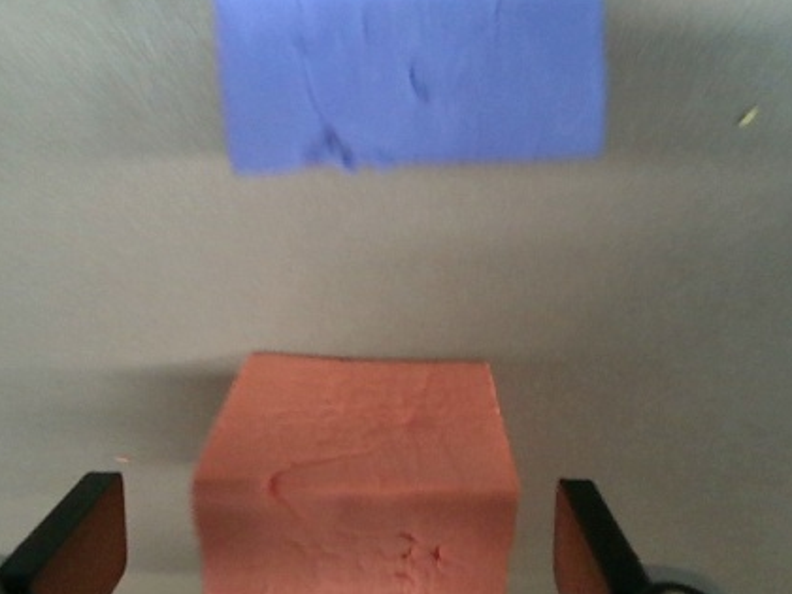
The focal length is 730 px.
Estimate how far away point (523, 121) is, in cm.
11.8
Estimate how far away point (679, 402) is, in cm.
19.2
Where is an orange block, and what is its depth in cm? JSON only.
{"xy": [357, 489], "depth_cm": 13.7}
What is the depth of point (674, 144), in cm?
17.5
